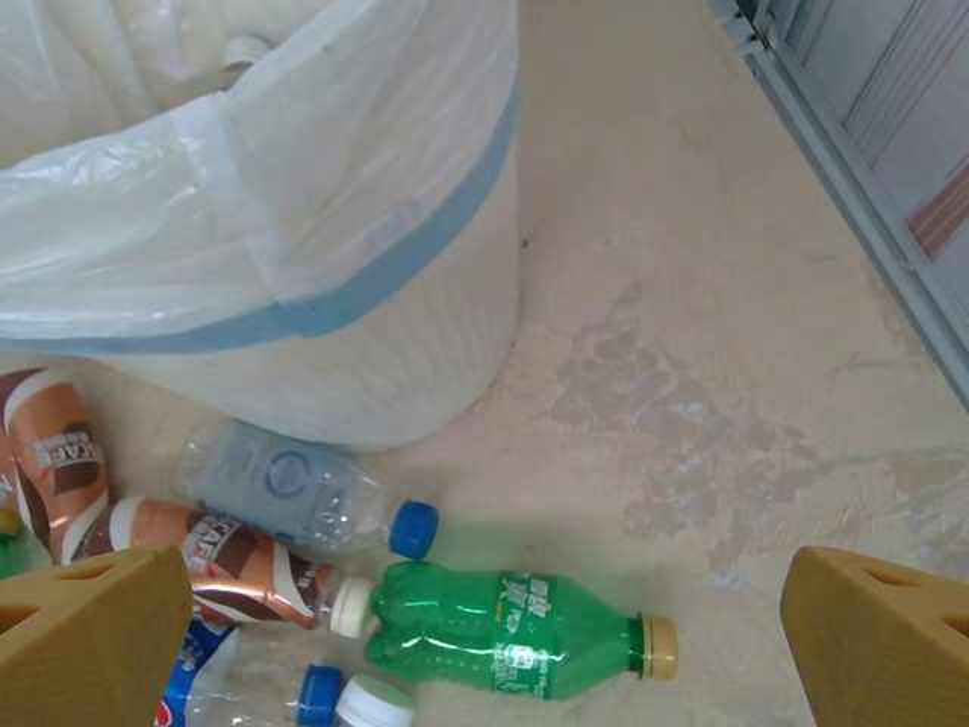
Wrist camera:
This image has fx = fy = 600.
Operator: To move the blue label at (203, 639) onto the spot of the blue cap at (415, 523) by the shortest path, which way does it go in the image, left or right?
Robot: right
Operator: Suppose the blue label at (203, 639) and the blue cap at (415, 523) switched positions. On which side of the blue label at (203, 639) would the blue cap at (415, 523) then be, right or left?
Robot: left
